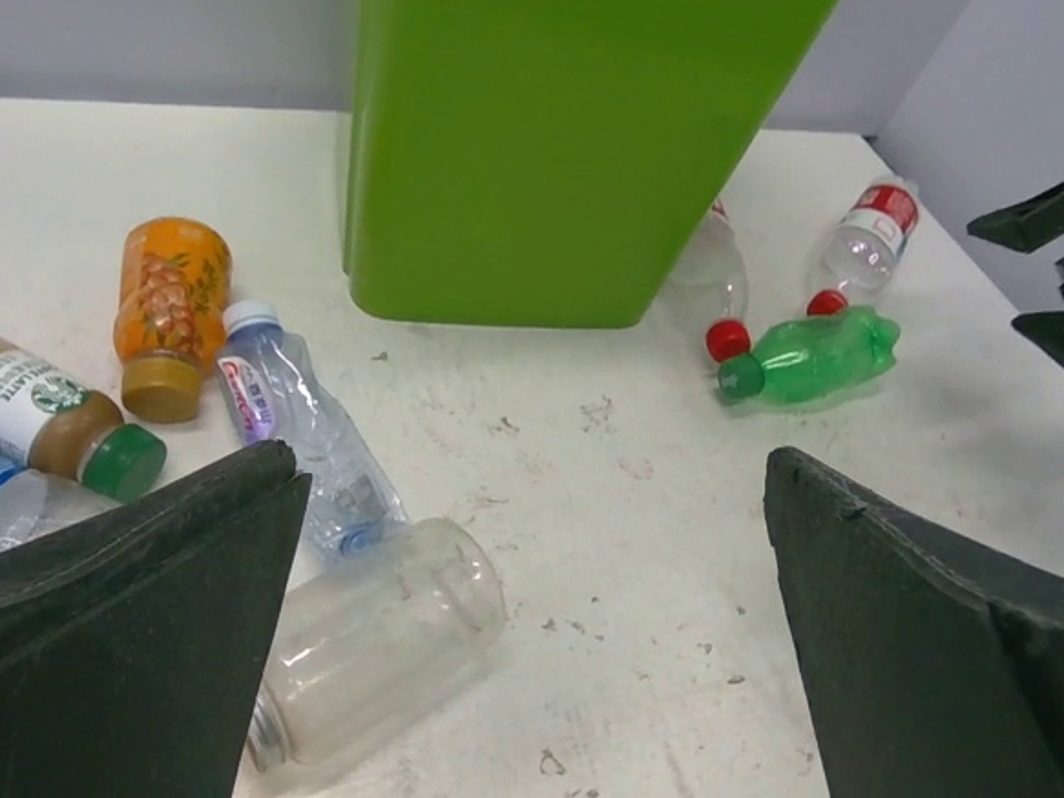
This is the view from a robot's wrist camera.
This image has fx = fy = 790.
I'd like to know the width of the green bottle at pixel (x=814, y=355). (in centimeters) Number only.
5.9
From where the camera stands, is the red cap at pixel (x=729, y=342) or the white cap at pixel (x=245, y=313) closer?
white cap
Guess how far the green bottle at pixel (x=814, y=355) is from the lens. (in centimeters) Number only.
58.4
